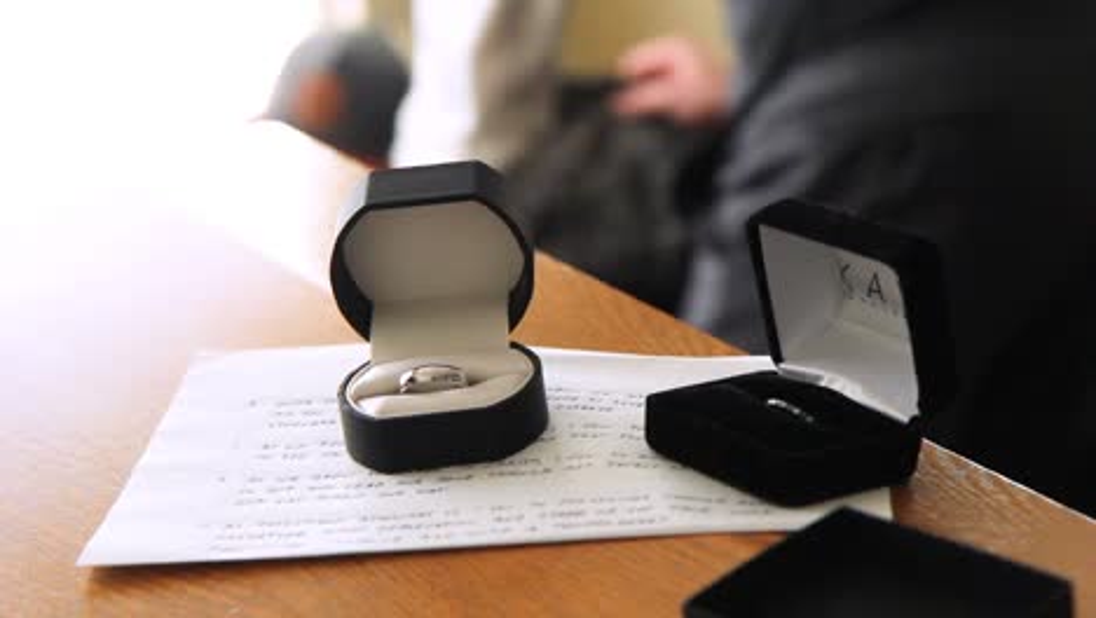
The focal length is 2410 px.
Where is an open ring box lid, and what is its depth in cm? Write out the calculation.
Location: (436, 317)
Edges: (425, 167), (446, 464)
Apparent span = sqrt((446 - 425)^2 + (464 - 167)^2) = 298 px
Real span ≈ 8.7 cm
Depth = focal length * real span / apparent span = 2410 * 8.7 / 298 = 70.4 cm
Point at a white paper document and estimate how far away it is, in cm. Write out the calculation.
Location: (326, 502)
Edges: (129, 481), (888, 495)
Apparent span = sqrt((888 - 129)^2 + (495 - 481)^2) = 759 px
Real span ≈ 21.3 cm
Depth = focal length * real span / apparent span = 2410 * 21.3 / 759 = 67.6 cm
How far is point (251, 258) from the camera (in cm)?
82.6
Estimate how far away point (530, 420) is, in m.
0.687
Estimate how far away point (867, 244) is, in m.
0.650
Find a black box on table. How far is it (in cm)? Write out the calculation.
Location: (823, 364)
Edges: (741, 488), (909, 237)
Apparent span = sqrt((909 - 741)^2 + (488 - 237)^2) = 302 px
Real span ≈ 8.4 cm
Depth = focal length * real span / apparent span = 2410 * 8.4 / 302 = 67.0 cm
